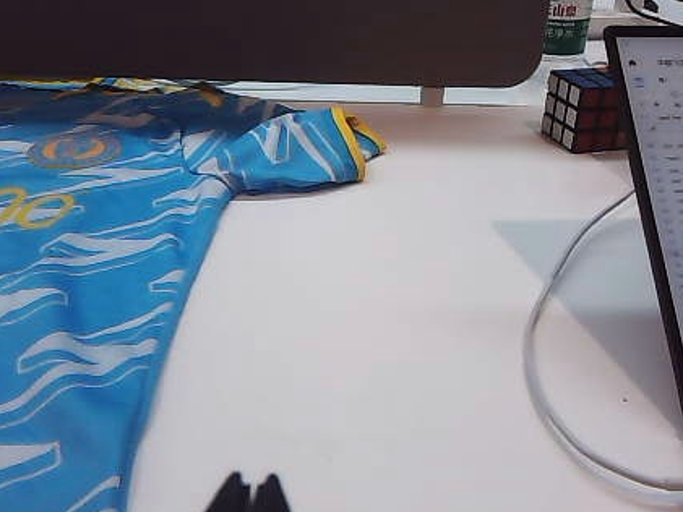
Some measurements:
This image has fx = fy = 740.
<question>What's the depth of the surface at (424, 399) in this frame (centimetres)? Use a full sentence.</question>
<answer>Relative to the camera, the surface at (424, 399) sits at a depth of 36.6 cm.</answer>
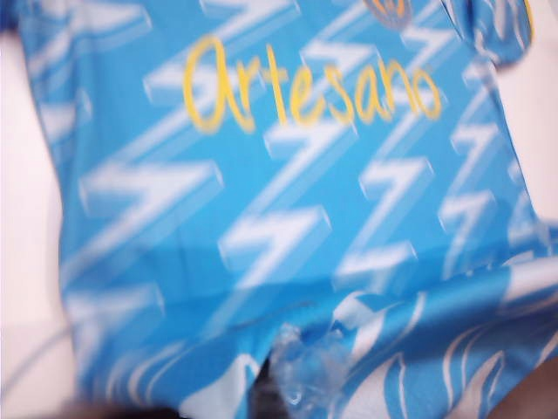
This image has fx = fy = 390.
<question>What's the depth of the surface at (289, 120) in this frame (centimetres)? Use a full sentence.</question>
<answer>Relative to the camera, the surface at (289, 120) sits at a depth of 32.7 cm.</answer>
